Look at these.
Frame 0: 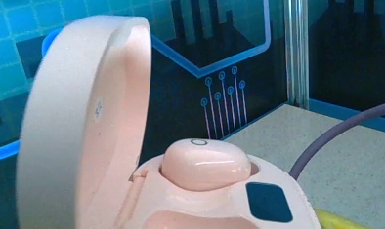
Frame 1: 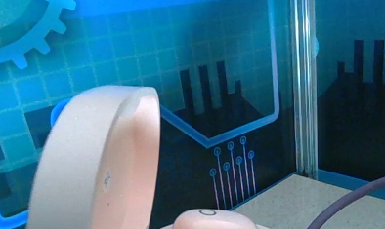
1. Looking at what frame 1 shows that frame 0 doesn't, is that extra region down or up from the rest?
up
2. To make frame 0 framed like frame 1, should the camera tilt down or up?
up
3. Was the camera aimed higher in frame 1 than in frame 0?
yes
